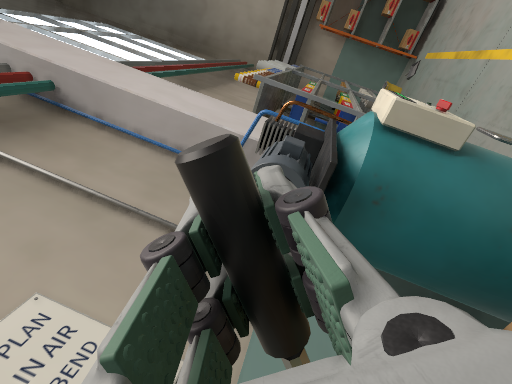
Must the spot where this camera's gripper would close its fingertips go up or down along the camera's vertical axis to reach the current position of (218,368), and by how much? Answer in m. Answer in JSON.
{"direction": "down", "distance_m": 0.035}

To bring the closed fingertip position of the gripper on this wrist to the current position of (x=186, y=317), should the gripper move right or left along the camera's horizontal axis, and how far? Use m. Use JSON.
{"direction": "left", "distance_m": 0.019}

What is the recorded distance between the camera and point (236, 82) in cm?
419.8

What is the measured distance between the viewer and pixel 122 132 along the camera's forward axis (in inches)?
65.63

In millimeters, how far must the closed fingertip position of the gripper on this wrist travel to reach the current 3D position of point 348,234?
781

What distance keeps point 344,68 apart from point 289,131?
4.996 metres

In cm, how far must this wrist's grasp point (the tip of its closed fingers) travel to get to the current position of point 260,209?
3.5

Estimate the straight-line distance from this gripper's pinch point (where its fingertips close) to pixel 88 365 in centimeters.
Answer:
71.9

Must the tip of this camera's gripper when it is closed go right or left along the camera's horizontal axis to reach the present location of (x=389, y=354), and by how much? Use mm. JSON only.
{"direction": "right", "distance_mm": 17}

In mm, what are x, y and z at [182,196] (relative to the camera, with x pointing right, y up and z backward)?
(-338, -21, -1291)

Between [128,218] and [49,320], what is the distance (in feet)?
1.444

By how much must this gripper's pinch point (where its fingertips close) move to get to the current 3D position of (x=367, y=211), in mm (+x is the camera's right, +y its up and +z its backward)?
(316, -34, -665)

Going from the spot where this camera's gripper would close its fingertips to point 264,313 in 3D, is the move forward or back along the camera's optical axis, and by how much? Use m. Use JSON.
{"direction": "back", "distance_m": 0.024}

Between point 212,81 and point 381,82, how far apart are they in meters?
3.448

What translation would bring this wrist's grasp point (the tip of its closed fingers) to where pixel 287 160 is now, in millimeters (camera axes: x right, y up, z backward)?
(87, 107, -637)

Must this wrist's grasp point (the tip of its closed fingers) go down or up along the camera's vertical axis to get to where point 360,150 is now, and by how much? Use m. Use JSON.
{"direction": "up", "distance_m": 0.142}

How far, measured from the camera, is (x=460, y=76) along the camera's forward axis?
2.887 metres

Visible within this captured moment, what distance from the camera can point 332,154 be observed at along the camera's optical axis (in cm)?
73.1

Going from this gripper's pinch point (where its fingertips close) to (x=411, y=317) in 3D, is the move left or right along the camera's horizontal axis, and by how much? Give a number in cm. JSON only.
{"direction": "right", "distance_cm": 2.2}

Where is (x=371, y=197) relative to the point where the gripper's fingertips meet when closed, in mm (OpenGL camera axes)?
(323, 6, -653)
